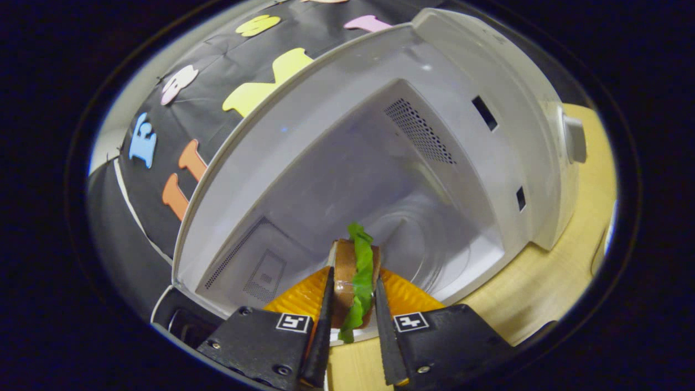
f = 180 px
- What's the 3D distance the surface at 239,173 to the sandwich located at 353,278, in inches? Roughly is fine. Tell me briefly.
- Estimated: 4 in.
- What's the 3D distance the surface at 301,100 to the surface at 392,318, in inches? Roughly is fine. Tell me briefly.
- Estimated: 5 in.
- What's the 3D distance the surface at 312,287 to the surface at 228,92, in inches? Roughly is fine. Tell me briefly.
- Estimated: 27 in.
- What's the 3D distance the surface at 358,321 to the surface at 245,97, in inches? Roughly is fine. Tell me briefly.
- Estimated: 25 in.
